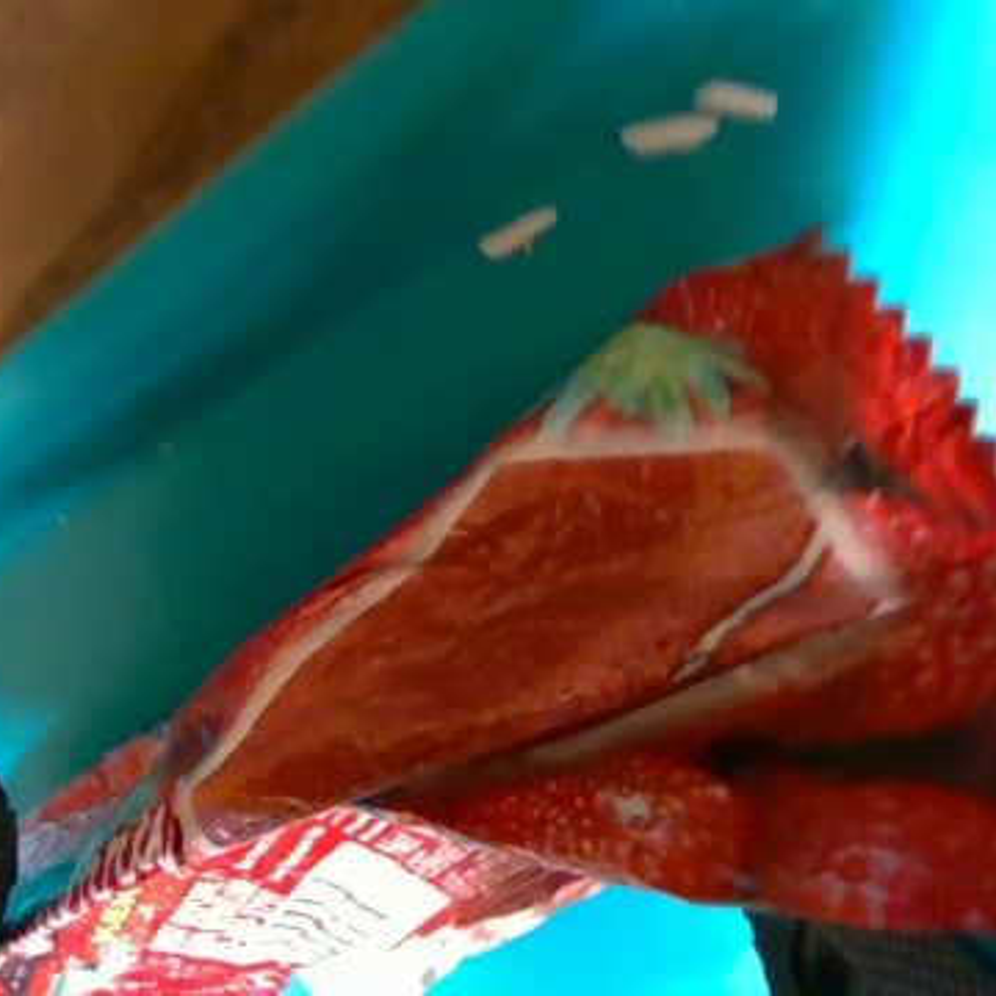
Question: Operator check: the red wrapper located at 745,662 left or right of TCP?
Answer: I'm going with right.

